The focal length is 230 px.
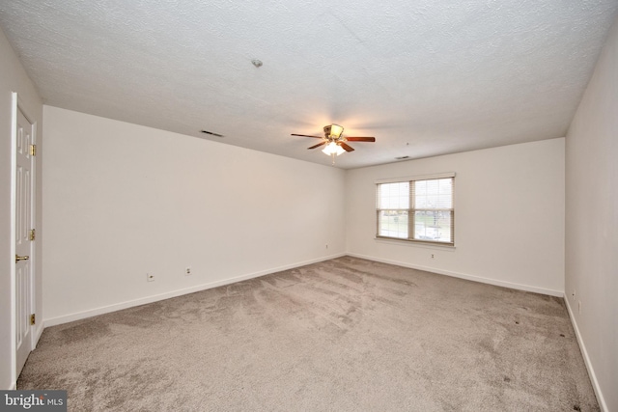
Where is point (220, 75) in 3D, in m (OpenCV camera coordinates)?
(-0.75, -1.10, 1.99)

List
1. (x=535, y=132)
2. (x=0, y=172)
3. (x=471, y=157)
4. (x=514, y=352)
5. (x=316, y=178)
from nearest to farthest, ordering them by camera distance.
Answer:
(x=0, y=172) → (x=514, y=352) → (x=535, y=132) → (x=471, y=157) → (x=316, y=178)

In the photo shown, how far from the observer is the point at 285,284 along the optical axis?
4141 mm

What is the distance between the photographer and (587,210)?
2193 millimetres

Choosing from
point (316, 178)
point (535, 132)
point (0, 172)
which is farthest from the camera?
point (316, 178)

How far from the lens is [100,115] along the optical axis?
2.92 m

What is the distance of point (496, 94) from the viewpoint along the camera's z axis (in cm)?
224

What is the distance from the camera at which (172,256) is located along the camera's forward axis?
11.6 ft

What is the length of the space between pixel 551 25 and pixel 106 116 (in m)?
4.27

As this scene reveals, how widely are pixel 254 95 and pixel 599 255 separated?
3181 mm

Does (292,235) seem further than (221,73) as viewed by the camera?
Yes

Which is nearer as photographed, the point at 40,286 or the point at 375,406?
the point at 375,406

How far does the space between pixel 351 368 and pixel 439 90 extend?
261 centimetres

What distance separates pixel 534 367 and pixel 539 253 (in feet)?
8.40

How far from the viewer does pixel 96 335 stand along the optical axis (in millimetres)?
2480

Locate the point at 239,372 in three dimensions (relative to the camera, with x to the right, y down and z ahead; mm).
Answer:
(-573, 1387, 1949)

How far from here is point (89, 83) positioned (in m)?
2.15

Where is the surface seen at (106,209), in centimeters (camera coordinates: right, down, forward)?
(-260, 5, 302)

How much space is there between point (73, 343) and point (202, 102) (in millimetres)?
2742

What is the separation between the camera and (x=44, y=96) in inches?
95.2

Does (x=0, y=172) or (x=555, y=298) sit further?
(x=555, y=298)

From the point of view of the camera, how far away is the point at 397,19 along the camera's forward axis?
137cm

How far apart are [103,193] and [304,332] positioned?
3.03 m
